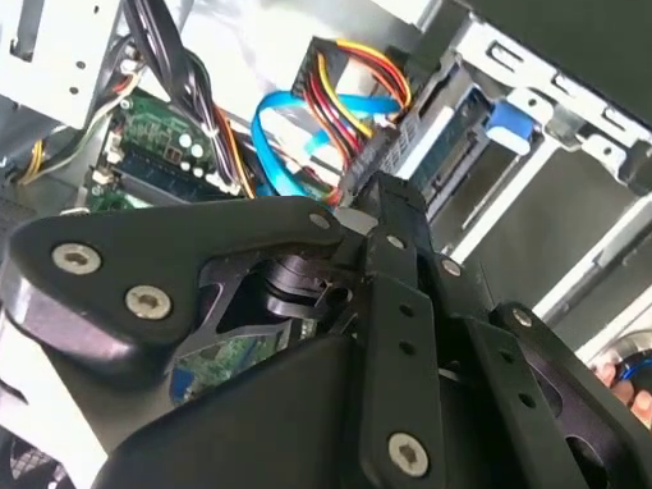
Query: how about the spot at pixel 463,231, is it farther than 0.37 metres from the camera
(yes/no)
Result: no
